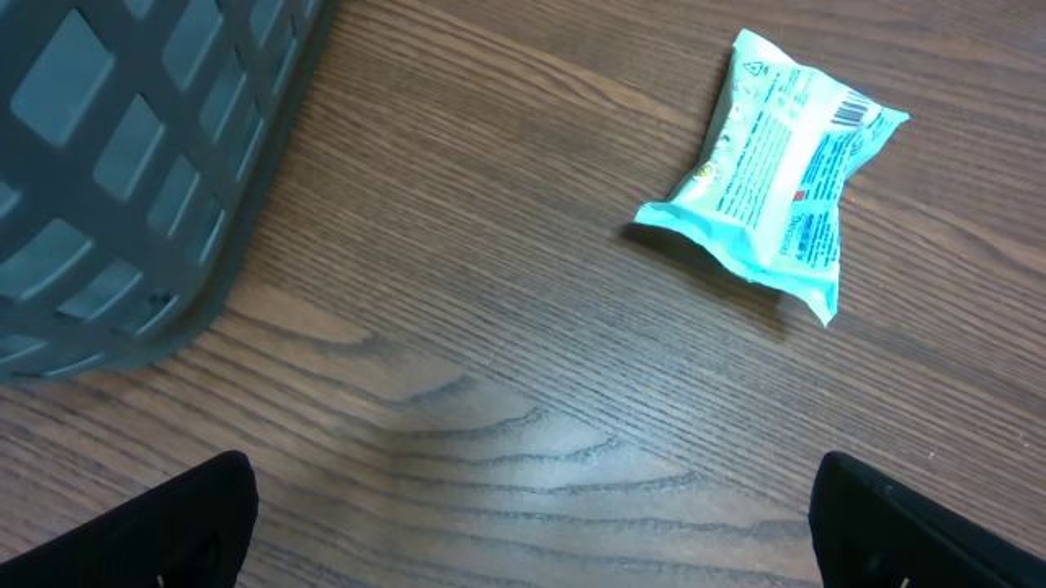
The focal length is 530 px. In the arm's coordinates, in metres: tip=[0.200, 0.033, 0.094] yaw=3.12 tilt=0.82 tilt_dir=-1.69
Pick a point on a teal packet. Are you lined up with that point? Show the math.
Teal packet: at (801, 129)
Spot straight below the gripper: (490, 487)
Gap right in the picture ≈ 0.128 m
Gap up in the picture ≈ 0.147 m
Picture right, in the arm's axes = (cos(yaw), sin(yaw)) = (cos(3.12), sin(3.12)) = (-1.000, 0.022)
Picture up, in the arm's axes = (-sin(yaw), cos(yaw)) = (-0.022, -1.000)
Move = gap right · picture right + gap up · picture up = 0.128 · (-1.000, 0.022) + 0.147 · (-0.022, -1.000) = (-0.131, -0.144) m
Target = tip + move = (0.200, 0.033) + (-0.131, -0.144) = (0.069, -0.111) m
Distance to move = √((-0.131)² + (-0.144)²) = 0.195 m
Lined up (within 0.02 m)? 0.195 ≥ 0.02, so no
